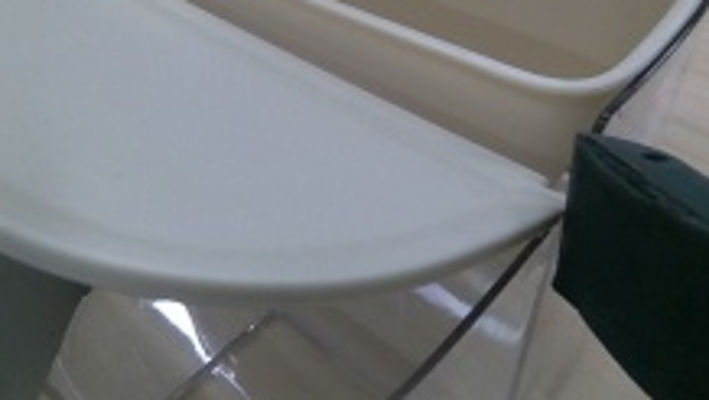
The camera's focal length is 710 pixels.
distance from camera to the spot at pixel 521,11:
0.196 meters.
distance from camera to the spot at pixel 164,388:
0.236 meters.
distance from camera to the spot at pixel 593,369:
0.237 meters.
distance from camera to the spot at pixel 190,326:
0.252 meters.
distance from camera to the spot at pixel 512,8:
0.198 meters.
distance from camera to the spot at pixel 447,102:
0.130 meters.
